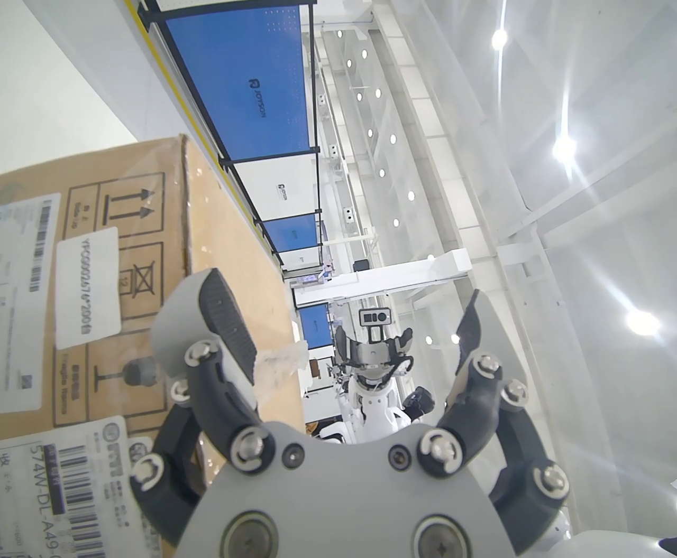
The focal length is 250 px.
1. Is the spot at pixel [73, 127] set back farther from the camera than the spot at pixel [574, 510]? True or false?
false
2. Work out how far the spot at pixel [165, 377] is from the camera's viewpoint. No need to be exact. Write numbers in words.
nine centimetres
3. How much greater is the camera distance to the spot at pixel [268, 152] than to the spot at pixel [229, 16]? No need to be exact. Write numbers in words.
one hundred seventeen centimetres
4. Is the spot at pixel [227, 232] nearer than 34 centimetres to the camera or not? True or false?
true
5. Give me the depth of the spot at pixel [100, 282]. No need to be exact. Write numbers in words.
ten centimetres
